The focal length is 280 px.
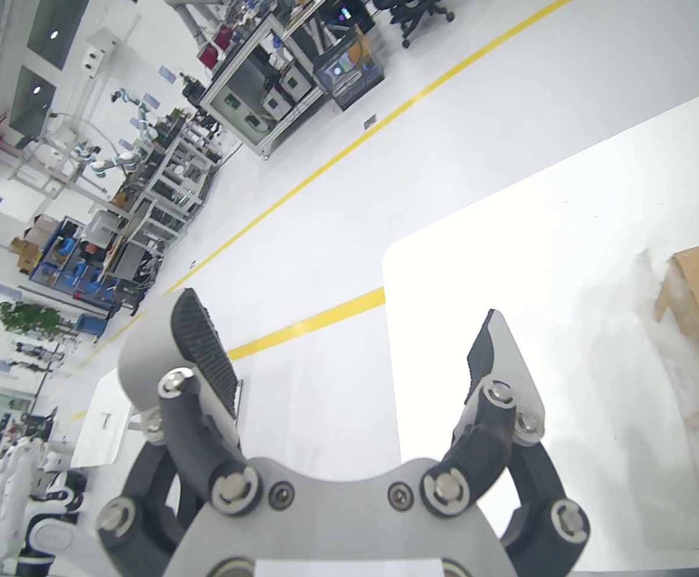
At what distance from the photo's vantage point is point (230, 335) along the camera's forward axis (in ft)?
7.107

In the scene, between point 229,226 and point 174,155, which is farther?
point 174,155

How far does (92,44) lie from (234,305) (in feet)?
20.618

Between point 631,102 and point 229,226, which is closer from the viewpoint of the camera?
point 631,102

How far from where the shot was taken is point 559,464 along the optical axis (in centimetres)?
33.8

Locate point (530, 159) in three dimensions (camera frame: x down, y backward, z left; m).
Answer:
(-0.576, -1.244, -0.809)

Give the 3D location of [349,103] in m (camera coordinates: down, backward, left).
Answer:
(-1.655, -2.518, 0.003)

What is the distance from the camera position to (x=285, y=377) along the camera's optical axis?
160.9 cm

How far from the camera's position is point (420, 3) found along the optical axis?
2.226 meters

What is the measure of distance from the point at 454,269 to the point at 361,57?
8.407 ft

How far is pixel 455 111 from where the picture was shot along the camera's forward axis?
5.502 ft

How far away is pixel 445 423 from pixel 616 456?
215 millimetres

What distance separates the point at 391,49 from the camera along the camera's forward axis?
2.525 m

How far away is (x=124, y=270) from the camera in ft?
13.676

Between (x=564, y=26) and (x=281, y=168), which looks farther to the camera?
(x=281, y=168)

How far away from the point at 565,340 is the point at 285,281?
180.8 centimetres

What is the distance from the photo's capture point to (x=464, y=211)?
590 mm
